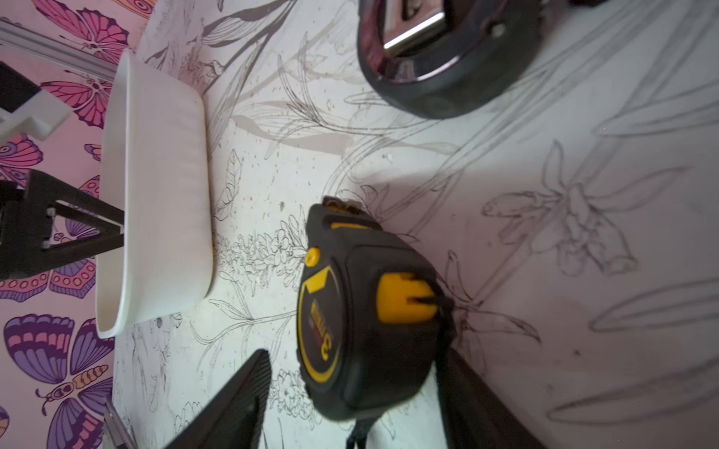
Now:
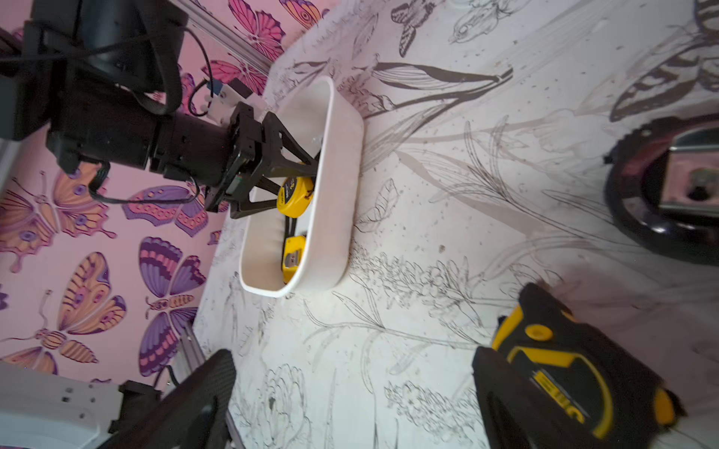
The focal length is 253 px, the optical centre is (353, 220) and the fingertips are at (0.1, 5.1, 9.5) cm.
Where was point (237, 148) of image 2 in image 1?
out of view
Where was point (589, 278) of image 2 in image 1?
[394, 177]
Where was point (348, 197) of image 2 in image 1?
[194, 187]
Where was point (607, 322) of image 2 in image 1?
[416, 219]
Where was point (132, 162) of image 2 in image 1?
out of view
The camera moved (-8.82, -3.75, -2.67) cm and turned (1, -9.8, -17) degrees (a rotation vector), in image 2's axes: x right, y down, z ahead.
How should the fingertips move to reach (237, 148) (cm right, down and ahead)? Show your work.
Same point in image 1: out of view, so can't triangulate
Depth: about 21.6 cm
Right of the camera: about -9.9 cm
Down from the camera: about -5.7 cm
Offset = (right, down, depth) - fingertips = (-9.9, -5.7, 21.6) - (0.1, 5.1, 9.5) = (-10.0, -10.8, 12.1) cm
Would closing now pinch that exact spot? no
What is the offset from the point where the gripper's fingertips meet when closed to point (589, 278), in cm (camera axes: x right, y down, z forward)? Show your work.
Same point in image 1: (394, 177)
Lens distortion: small
Corrected for the turn = (394, 177) rotated by (-1, 9.8, 17) degrees = (450, 201)
Disparity in x = 450 - 589 = -139 px
Pixels from centre = 450 - 353 = 97 px
Depth = (focal length * move right - pixels from centre * move ahead) / disparity = (253 * (-8.82) - 97 * (-2.67)) / (-139) = (-2231.46 - (-258.99)) / (-139) = -1972.47 / (-139) = 14.2 cm
Right of the camera: about 13.3 cm
Down from the camera: about 3.1 cm
Offset = (right, down, depth) - fingertips = (13.3, 3.1, 14.2) - (0.1, 5.1, 9.5) = (13.2, -2.0, 4.7) cm
Would closing now pinch that exact spot? no
